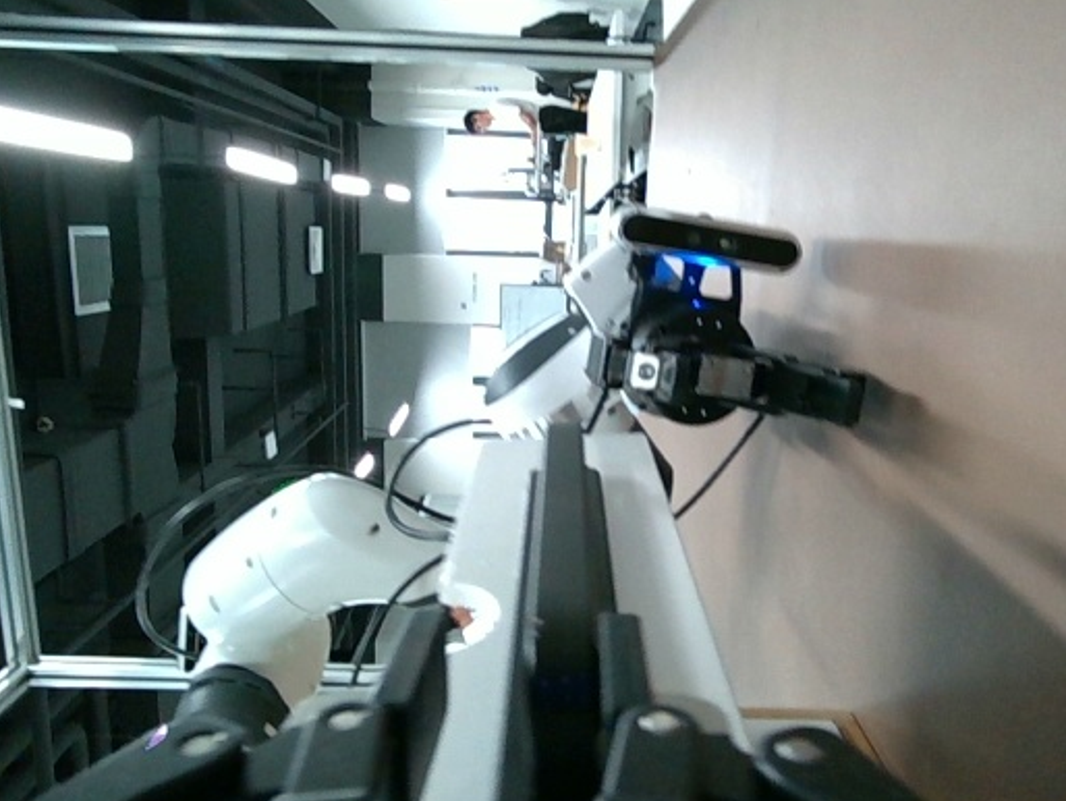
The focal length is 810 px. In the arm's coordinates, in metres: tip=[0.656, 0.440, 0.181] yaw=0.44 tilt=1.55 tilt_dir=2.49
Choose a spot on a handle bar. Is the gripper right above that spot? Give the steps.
Handle bar: at (571, 530)
Where the gripper would land: (524, 658)
Error right in the image ≈ 0.002 m
Error up in the image ≈ 0.034 m
Image right, in the arm's axes = (cos(yaw), sin(yaw)) = (cos(0.44), sin(0.44)) = (0.905, 0.426)
Image up, in the arm's axes = (-sin(yaw), cos(yaw)) = (-0.426, 0.905)
Move = error right * image right + error up * image up = 0.002 * (0.905, 0.426) + 0.034 * (-0.426, 0.905) = (-0.013, 0.032) m
Target = tip + move = (0.656, 0.440) + (-0.013, 0.032) = (0.643, 0.472) m
Distance to move = sqrt((-0.013)^2 + 0.032^2) = 0.035 m
Lined up (within 0.02 m)? 0.035 >= 0.02, so no
